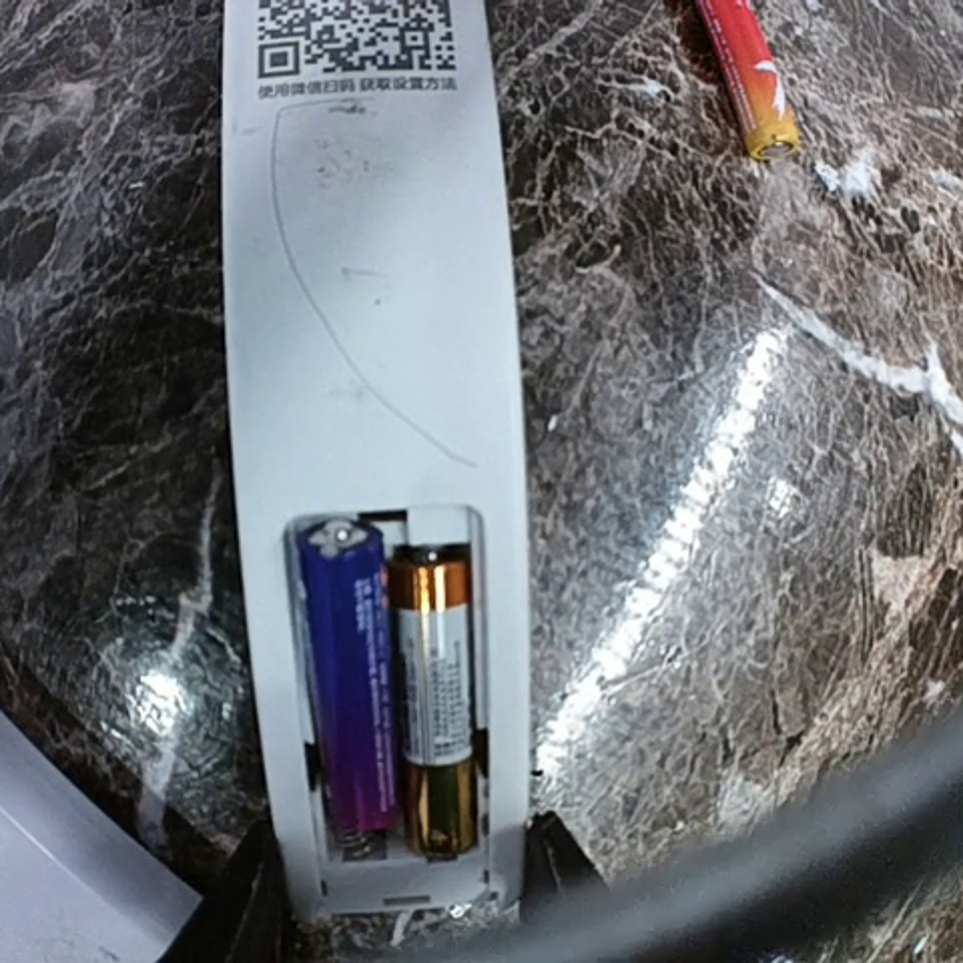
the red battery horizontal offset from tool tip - Right: 6.0 cm.
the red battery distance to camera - 9.4 cm.
